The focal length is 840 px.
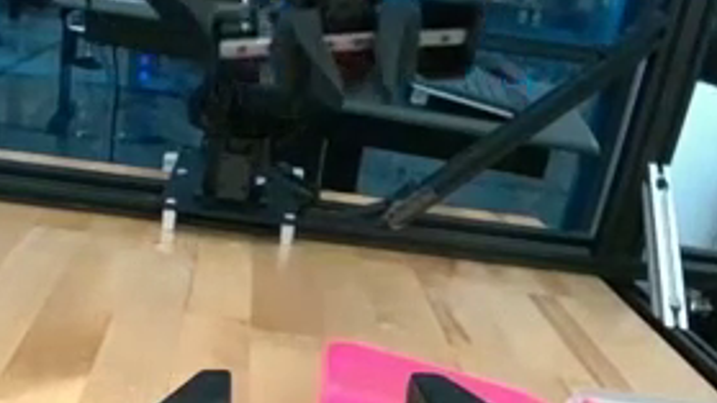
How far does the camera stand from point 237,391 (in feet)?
1.570

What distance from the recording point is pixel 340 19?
23.00 inches

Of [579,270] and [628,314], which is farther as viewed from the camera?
[579,270]

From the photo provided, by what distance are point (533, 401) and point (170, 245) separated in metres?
0.341

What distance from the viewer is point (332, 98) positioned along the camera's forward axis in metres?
0.537

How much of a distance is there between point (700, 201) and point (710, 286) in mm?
2789

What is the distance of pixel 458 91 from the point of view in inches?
46.97

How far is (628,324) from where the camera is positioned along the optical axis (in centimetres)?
70.8

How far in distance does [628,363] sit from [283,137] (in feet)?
1.113

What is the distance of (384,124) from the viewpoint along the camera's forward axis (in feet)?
3.656

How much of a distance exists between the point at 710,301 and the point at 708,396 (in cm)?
26.8

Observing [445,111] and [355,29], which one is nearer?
[355,29]

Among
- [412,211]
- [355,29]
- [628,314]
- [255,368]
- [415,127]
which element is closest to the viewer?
[255,368]

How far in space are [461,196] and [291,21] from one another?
41.5 cm

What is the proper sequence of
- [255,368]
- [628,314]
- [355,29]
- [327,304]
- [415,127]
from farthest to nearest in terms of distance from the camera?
[415,127], [628,314], [327,304], [355,29], [255,368]

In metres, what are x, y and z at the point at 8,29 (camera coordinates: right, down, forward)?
(-1.252, -0.618, 2.891)

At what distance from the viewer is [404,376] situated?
47.9 cm

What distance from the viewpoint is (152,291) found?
59.7cm

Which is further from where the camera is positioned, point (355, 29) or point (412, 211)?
point (412, 211)

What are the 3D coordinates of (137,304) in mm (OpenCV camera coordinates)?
(-156, 72, 567)

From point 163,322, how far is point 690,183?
10.499ft

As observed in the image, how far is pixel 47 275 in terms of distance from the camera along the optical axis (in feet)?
1.927

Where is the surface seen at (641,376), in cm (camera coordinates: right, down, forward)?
(19.8, 12.5, 61.3)
